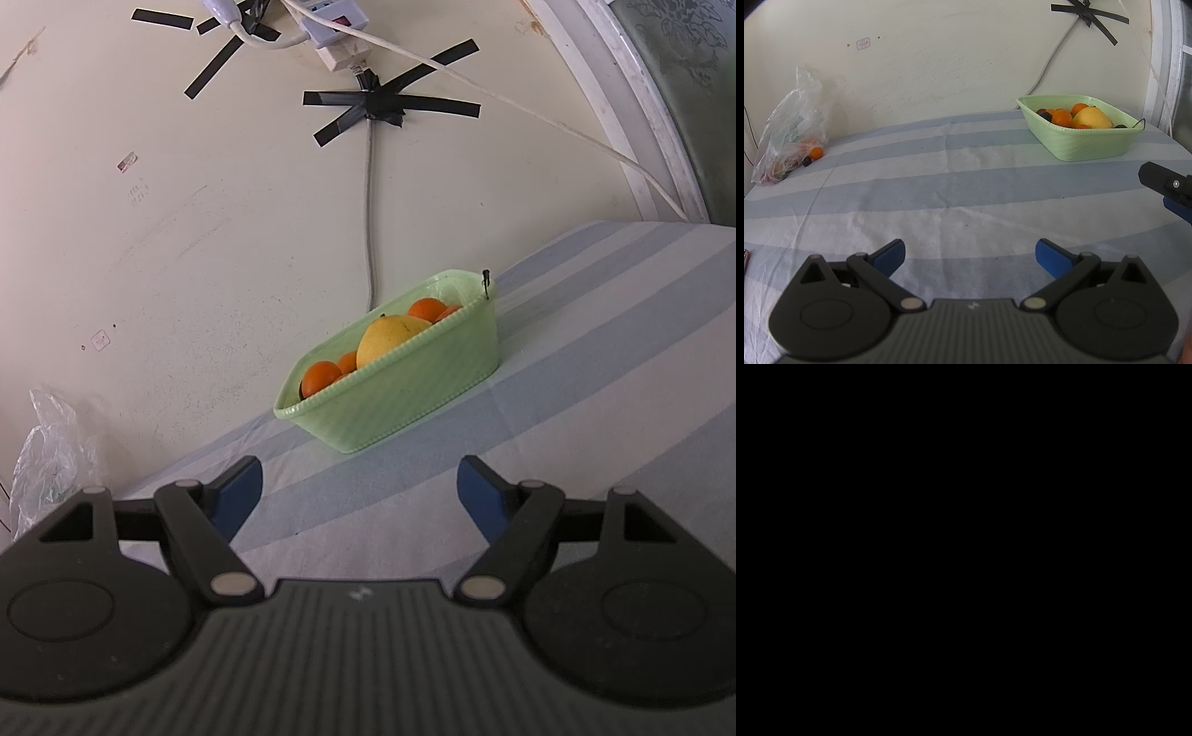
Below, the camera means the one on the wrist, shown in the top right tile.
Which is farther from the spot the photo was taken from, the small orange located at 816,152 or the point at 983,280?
The small orange located at 816,152
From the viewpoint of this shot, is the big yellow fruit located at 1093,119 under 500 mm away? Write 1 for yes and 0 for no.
1
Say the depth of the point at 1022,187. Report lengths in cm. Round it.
23 cm
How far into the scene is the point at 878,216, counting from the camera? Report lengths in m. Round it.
0.21 m
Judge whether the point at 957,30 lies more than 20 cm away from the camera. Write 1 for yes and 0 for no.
1
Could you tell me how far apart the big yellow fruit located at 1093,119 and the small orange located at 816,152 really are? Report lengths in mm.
537 mm
